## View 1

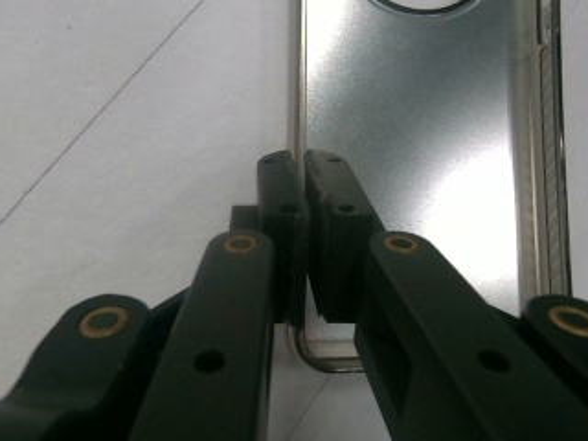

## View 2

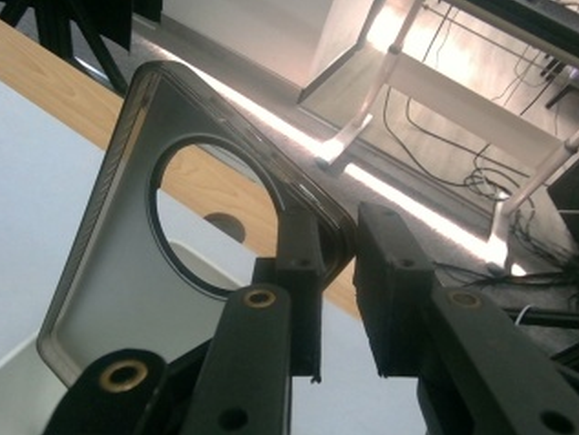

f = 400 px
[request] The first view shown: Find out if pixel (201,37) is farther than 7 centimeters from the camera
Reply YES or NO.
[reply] YES
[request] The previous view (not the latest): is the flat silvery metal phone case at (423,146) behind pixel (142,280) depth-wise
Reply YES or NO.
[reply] YES
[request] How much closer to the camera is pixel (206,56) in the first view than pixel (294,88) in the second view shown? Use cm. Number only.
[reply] 165.1
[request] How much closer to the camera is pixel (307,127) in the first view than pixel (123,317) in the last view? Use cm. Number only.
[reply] 5.1
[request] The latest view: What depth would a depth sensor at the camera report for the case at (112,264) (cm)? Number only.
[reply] 15.7
